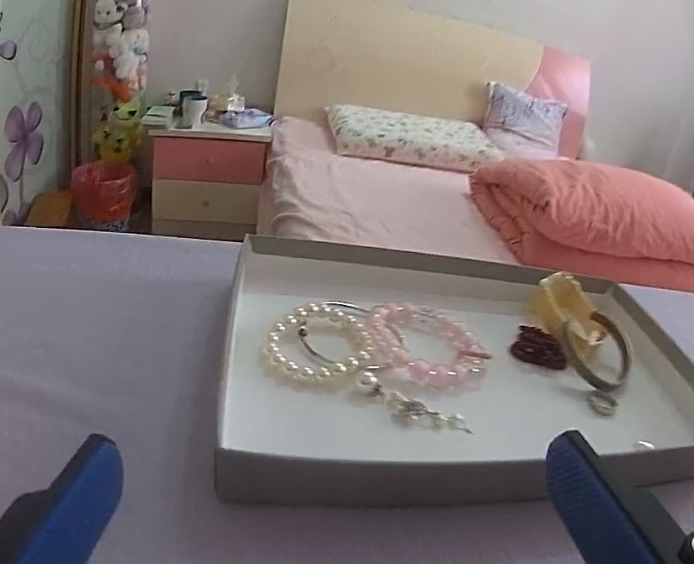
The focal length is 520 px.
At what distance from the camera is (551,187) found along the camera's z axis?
3.996 feet

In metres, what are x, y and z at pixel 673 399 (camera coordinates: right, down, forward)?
(0.247, 0.086, 0.325)

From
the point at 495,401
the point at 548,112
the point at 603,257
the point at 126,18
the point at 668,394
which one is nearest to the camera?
the point at 495,401

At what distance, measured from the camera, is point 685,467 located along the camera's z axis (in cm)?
24.4

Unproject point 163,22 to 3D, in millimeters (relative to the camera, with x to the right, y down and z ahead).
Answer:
(-758, -1094, 1864)

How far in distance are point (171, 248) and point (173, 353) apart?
0.138 meters

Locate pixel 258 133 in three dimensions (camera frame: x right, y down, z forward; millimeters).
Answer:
(-328, -557, 1855)

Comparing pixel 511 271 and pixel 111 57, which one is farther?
pixel 111 57

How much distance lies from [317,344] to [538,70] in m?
2.308

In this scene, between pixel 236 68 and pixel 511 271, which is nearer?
pixel 511 271

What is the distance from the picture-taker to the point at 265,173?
1.922 meters

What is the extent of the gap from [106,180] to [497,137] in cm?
162.7

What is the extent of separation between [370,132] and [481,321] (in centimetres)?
152.8

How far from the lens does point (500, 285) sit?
40.8 centimetres

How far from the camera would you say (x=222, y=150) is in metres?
1.850

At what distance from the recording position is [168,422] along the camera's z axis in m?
0.243

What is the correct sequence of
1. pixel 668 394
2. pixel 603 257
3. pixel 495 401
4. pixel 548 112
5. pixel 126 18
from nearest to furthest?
pixel 495 401 < pixel 668 394 < pixel 603 257 < pixel 126 18 < pixel 548 112

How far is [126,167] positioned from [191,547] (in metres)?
1.956

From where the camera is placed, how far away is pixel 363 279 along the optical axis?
15.24 inches

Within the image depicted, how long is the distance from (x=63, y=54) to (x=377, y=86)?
132.3cm

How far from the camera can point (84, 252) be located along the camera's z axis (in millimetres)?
373

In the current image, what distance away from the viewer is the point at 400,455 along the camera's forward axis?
0.824 feet

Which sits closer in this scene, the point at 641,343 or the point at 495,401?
the point at 495,401
